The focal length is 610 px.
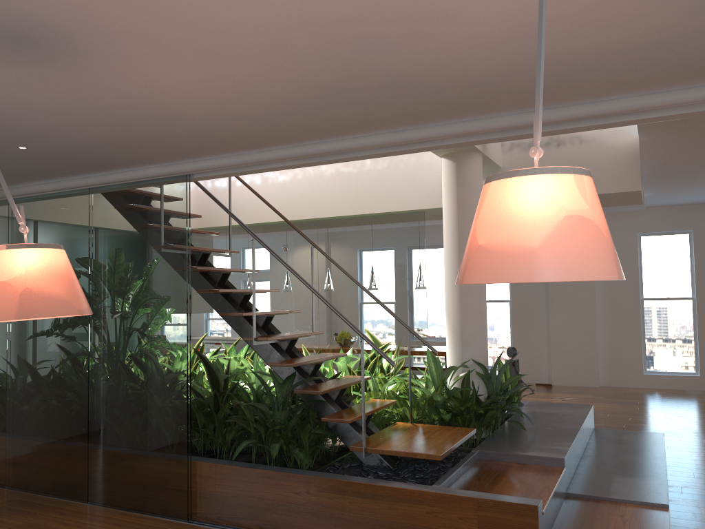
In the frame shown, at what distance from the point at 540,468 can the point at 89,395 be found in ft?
10.4

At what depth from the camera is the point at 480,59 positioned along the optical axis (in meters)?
2.35

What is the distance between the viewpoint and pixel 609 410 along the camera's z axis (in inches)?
293

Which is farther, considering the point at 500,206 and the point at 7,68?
the point at 7,68

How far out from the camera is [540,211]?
122cm

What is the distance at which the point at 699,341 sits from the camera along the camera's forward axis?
8.86m

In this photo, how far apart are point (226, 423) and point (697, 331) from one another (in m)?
7.43

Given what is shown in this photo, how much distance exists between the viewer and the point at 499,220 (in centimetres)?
126

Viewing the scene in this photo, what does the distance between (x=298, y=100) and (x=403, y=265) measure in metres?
3.39

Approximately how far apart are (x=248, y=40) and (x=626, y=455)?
4355 millimetres

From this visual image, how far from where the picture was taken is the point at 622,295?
9.34 m

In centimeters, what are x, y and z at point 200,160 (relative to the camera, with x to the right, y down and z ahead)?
(-98, -67, 392)

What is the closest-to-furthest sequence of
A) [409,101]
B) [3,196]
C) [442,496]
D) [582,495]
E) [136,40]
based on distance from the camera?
1. [136,40]
2. [409,101]
3. [442,496]
4. [582,495]
5. [3,196]

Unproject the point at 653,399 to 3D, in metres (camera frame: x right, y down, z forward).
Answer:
(4.02, 1.81, 8.16)

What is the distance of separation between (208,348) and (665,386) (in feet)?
21.8

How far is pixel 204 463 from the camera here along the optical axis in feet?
13.2

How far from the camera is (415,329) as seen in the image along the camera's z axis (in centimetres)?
594

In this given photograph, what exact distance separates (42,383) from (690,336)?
8518mm

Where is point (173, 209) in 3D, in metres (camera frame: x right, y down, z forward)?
(-1.21, -0.37, 4.12)

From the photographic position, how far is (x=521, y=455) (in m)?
4.10

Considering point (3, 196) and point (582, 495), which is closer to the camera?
point (582, 495)

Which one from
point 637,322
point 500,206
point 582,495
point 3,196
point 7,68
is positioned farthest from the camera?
point 637,322
